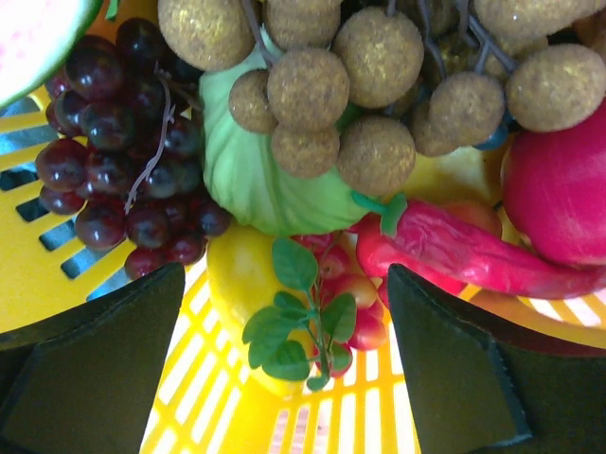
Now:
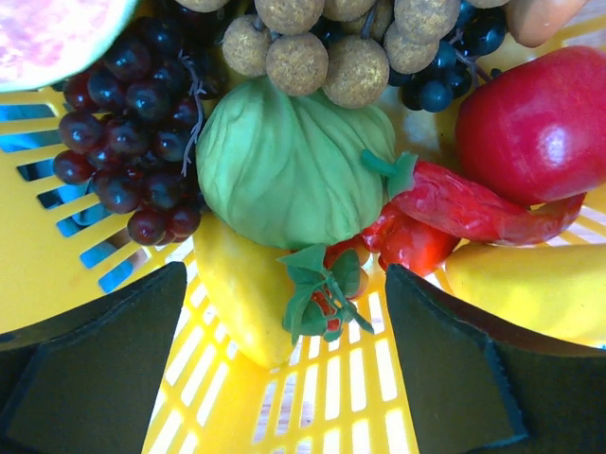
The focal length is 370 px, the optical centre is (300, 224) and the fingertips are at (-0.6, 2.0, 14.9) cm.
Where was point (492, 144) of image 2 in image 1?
[541, 194]
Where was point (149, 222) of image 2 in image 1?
[145, 259]
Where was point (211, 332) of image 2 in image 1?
[224, 357]
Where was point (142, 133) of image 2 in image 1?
[126, 168]
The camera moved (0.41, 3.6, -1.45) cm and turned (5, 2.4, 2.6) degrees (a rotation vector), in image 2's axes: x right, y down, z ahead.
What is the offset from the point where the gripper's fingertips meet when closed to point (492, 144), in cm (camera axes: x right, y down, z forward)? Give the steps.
Same point in image 1: (541, 194)
Lens distortion: small
Without the rotation = (541, 194) rotated by (-5, -2.4, -2.6) degrees = (518, 216)
Shift in y = 216 - 144 = 72 px
Pixels from centre = 216 - 224 = -8 px
Depth = (focal length · move down - pixels from centre · move ahead) / shift = (370 · 3.6 - (-8) · (-1.45)) / 72 = (1332 - 11.6) / 72 = 1320.4 / 72 = 18.3 cm
Right of the camera = (x - centre x) · depth / focal length = (492 - 300) · 18.3 / 370 = 9.5 cm
Down from the camera = (y - centre y) · depth / focal length = (144 - 224) · 18.3 / 370 = -4.0 cm
Offset = (right, down, depth) - fingertips = (9.5, -4.0, 18.3) - (-0.6, 2.0, 14.9) = (10.1, -6.0, 3.4) cm
Between the fingers? no
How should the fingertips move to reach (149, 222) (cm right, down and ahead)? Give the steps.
Same point in image 1: (145, 259)
Lens distortion: small
Without the rotation = (145, 259) rotated by (-5, -2.4, -2.6) degrees = (127, 301)
Shift in y = 301 - 222 = 79 px
Pixels from centre = 301 - 224 = 77 px
Depth = (focal length · move down - pixels from centre · move ahead) / shift = (370 · 3.6 - 77 · (-1.45)) / 79 = (1332 - (-111.65)) / 79 = 1443.65 / 79 = 18.3 cm
Right of the camera = (x - centre x) · depth / focal length = (149 - 300) · 18.3 / 370 = -7.5 cm
Down from the camera = (y - centre y) · depth / focal length = (222 - 224) · 18.3 / 370 = -0.1 cm
Offset = (right, down, depth) - fingertips = (-7.5, -0.1, 18.3) - (-0.6, 2.0, 14.9) = (-6.9, -2.1, 3.4) cm
Between the fingers? no
